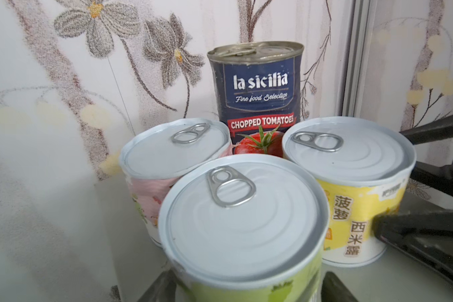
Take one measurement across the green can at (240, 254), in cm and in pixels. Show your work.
Real span ≈ 5.8 cm
Edge pixels: (165, 254), (320, 254)
Span in pixels = 320 - 165 = 155 px
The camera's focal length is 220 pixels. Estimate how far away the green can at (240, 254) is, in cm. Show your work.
Distance from the camera = focal length · real span / span in pixels = 220 · 5.8 / 155 = 8.2 cm
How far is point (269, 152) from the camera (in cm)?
17.3
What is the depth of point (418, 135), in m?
0.149
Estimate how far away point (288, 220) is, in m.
0.094
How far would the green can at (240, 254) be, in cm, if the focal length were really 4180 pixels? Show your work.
Distance from the camera = focal length · real span / span in pixels = 4180 · 5.8 / 155 = 156.4 cm
